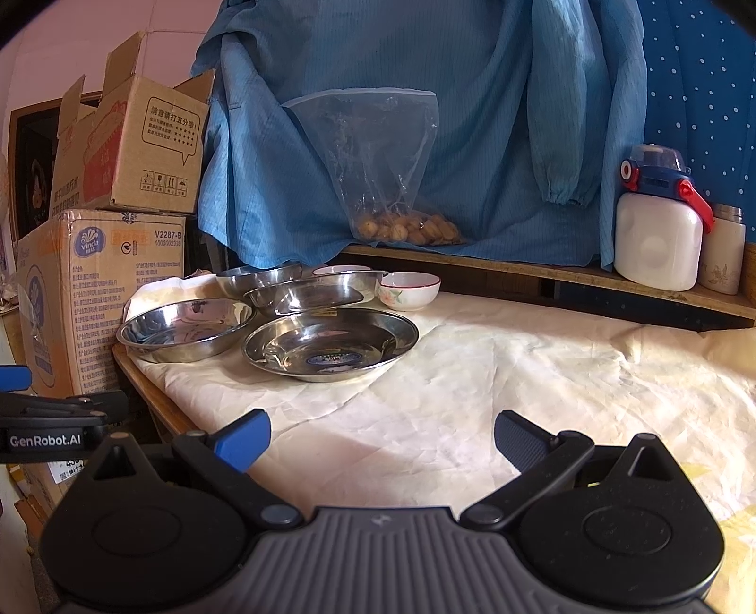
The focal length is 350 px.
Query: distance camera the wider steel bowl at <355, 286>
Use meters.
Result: roughly 0.35 meters
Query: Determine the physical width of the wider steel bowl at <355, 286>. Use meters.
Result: roughly 0.03 meters
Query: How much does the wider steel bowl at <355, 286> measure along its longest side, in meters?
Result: roughly 0.13 meters
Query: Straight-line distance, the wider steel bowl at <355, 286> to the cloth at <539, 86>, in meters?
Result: roughly 0.35 meters
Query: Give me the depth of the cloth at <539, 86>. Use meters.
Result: roughly 0.33 meters
